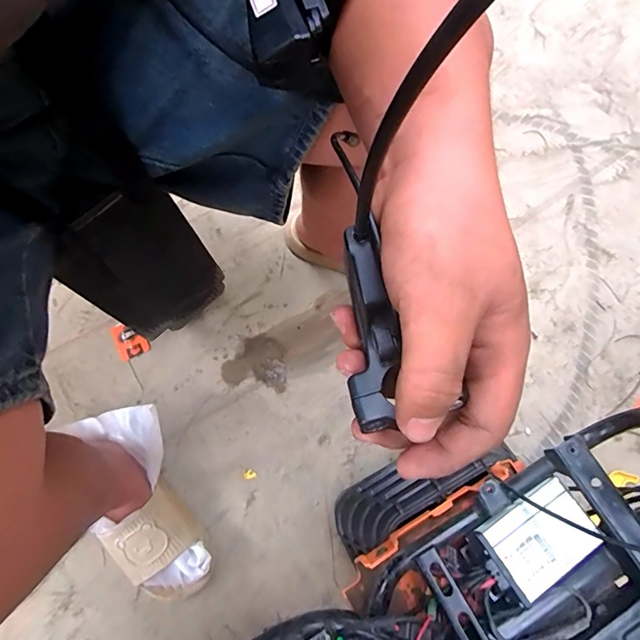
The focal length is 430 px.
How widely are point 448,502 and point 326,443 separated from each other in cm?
26.6

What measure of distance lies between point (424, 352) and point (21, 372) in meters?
0.276

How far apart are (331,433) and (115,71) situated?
0.569 metres

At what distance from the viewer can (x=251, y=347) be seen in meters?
0.748

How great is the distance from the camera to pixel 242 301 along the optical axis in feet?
2.525

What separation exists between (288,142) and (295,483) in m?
0.534

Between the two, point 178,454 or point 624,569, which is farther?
point 178,454

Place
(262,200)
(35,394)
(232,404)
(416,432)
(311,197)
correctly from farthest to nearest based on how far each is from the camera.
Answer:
(232,404), (311,197), (262,200), (35,394), (416,432)

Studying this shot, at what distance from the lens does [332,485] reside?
0.693m

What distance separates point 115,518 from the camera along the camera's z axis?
584mm

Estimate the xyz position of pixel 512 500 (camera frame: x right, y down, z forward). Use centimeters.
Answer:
(18.8, 17.7, 42.1)

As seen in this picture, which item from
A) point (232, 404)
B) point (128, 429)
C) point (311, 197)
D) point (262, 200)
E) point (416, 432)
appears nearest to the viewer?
point (416, 432)

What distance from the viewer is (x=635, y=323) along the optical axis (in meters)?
0.773

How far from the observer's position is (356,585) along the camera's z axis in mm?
465

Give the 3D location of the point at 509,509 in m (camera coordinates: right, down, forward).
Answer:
(0.186, 0.186, 0.423)

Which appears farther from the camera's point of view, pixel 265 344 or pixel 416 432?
pixel 265 344

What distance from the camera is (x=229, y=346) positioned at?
746mm

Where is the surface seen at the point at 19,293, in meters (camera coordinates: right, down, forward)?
(-0.223, -0.019, 0.319)

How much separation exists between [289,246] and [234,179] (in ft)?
1.272

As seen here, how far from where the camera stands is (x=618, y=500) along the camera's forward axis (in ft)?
1.346

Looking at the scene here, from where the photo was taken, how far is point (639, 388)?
29.15 inches

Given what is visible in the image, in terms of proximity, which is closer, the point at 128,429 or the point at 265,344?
the point at 128,429

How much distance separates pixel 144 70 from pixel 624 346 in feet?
2.733
